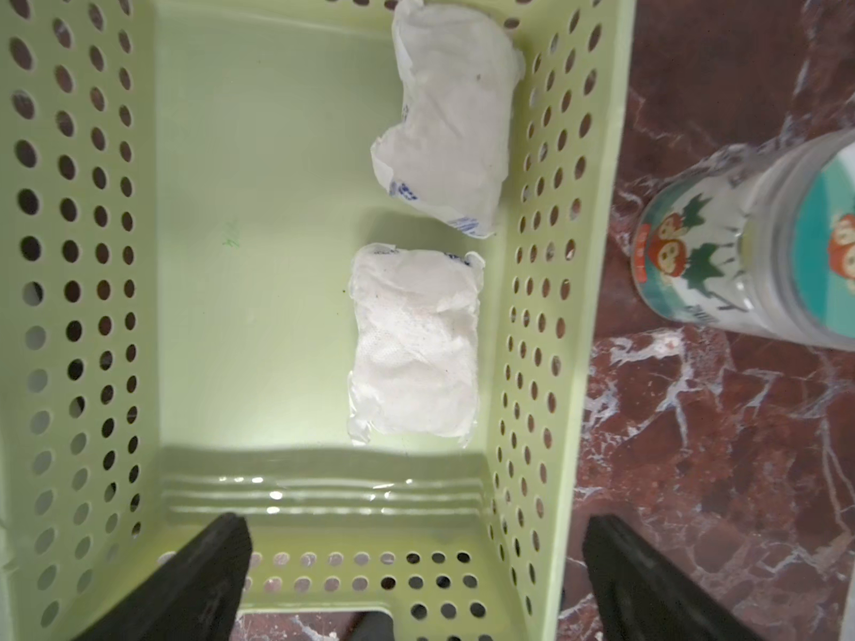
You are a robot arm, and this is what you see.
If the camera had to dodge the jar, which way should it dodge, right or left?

left

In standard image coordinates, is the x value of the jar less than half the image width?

no

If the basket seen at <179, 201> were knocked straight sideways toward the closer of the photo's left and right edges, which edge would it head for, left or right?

left

